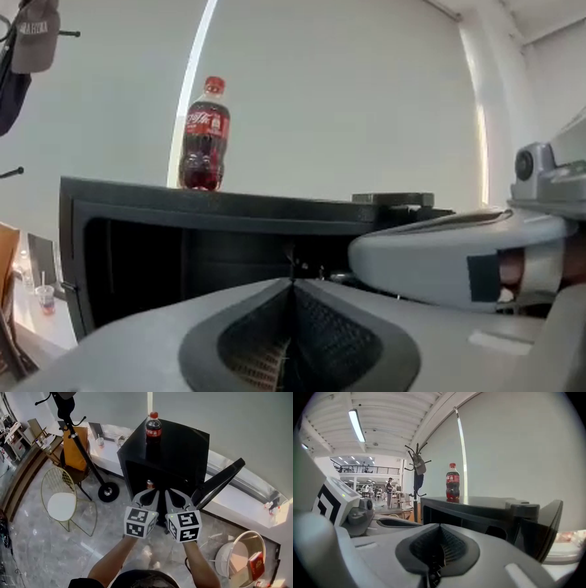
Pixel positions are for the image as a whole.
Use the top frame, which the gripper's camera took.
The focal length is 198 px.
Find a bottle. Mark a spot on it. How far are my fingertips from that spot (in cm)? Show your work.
Where the fingertips would meet: at (305, 274), depth ≈ 11.0 cm
Bottle: at (204, 135), depth ≈ 23.7 cm
Forward = object depth − fingertip depth = 23.7 − 11.0 = 12.7 cm
Right of the fingertips ≈ -11.9 cm
Down from the fingertips ≈ -11.4 cm
Distance = √(forward² + right² + down²) = √(12.7² + (-11.9)² + (-11.4)²) = 20.8 cm
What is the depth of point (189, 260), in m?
0.44
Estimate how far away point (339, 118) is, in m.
0.82
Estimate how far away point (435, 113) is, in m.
0.95
